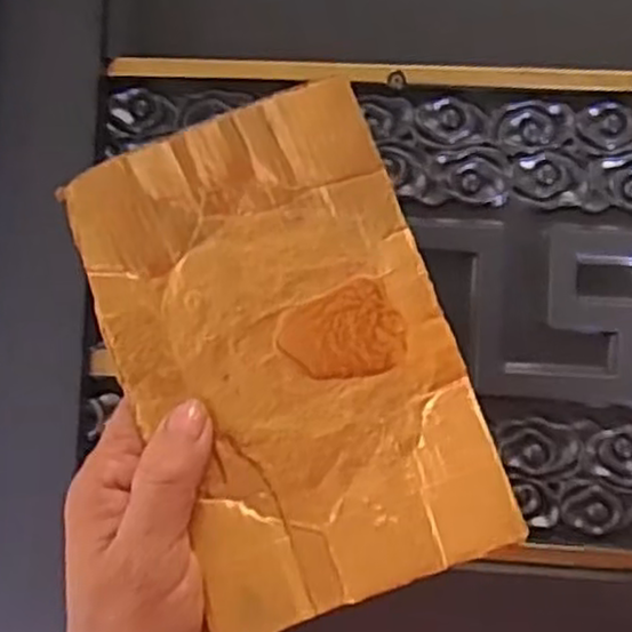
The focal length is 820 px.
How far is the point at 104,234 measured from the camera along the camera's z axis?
28.9cm

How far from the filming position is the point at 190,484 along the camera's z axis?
277 millimetres

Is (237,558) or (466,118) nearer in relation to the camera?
(237,558)

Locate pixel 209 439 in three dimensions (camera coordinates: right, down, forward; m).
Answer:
(-0.036, 0.042, 0.289)

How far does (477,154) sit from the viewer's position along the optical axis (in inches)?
17.61

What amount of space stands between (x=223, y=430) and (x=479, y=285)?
0.203 metres

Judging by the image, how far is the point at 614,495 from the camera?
0.444 meters

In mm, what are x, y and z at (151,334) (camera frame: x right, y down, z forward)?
(-58, 6, 293)

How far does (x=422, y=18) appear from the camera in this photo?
54.8 cm

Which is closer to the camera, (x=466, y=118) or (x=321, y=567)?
(x=321, y=567)

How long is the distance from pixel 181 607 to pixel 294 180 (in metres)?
0.144

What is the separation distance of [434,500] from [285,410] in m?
0.059

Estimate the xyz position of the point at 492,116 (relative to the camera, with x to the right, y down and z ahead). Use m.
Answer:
(0.098, -0.111, 0.447)

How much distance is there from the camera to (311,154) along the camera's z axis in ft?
0.923

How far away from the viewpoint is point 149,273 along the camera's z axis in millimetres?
292

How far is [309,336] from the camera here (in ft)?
0.946

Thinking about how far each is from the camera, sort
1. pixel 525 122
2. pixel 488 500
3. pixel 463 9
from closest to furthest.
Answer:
pixel 488 500, pixel 525 122, pixel 463 9

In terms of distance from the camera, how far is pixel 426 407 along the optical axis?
0.934 feet

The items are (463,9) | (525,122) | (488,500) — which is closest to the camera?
(488,500)

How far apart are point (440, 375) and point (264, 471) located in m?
0.070

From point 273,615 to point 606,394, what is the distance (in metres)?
0.243

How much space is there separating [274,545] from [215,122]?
14.5cm
